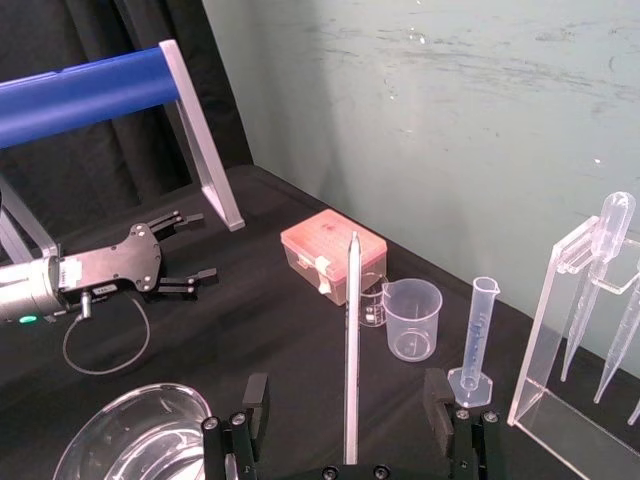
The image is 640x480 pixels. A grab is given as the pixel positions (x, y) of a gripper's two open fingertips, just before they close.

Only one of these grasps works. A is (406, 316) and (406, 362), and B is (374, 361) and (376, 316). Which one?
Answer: A

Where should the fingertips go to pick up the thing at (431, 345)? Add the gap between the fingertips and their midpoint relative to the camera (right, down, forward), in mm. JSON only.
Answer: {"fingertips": [[397, 362], [415, 317]], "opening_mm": 58, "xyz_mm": [78, 87, 373]}

